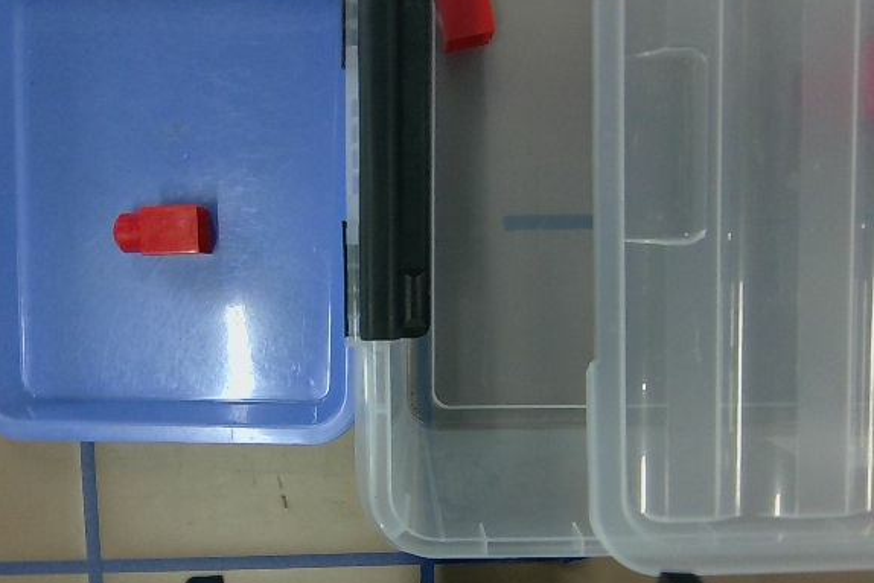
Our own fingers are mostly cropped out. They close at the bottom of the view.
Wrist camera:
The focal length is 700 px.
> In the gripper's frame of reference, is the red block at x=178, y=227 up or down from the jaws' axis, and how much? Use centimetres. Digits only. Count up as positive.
9.1
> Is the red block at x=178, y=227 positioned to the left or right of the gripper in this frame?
left
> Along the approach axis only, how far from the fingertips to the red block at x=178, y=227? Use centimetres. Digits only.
31.0
